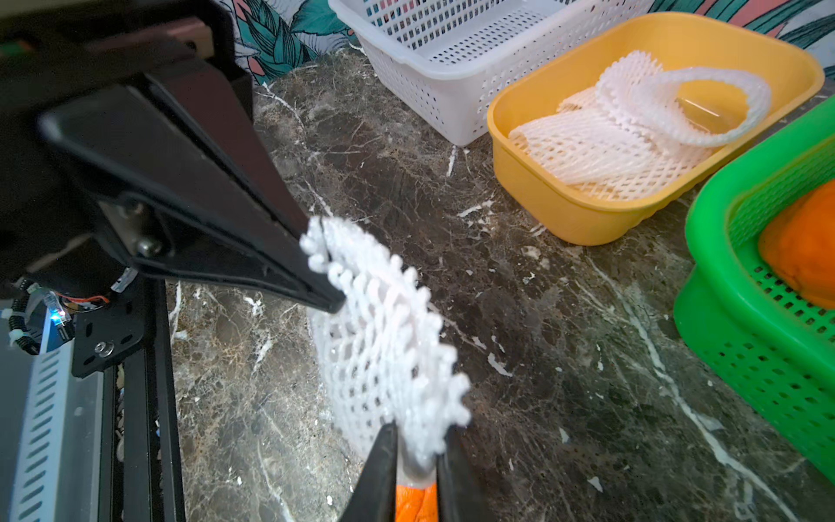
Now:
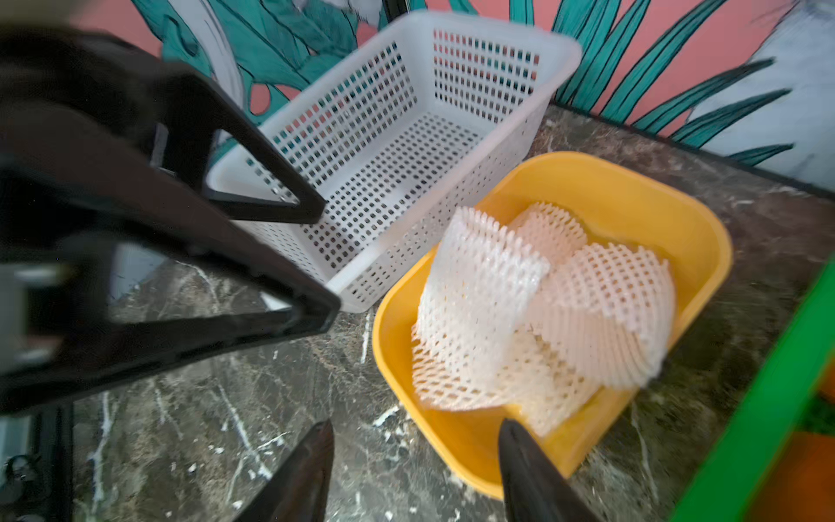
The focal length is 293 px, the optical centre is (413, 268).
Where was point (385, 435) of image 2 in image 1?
[468, 223]
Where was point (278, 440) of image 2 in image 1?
[365, 220]
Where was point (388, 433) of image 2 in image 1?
[470, 222]
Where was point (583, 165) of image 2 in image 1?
[693, 22]
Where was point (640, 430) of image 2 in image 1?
hidden
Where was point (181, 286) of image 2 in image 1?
[264, 111]
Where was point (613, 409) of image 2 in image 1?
[710, 161]
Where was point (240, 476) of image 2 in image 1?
hidden
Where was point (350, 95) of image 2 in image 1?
out of view
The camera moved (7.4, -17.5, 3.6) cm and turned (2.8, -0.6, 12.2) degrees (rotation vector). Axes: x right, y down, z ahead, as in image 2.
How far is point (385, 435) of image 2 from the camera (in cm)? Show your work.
In image 1: (468, 223)
Lens distortion: small, but non-square pixels can throw off triangulation
Depth by eye ≈ 25.7 cm
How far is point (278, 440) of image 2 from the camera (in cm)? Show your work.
In image 1: (365, 220)
Lens distortion: small, but non-square pixels can throw off triangulation
Depth by eye ≈ 28.2 cm
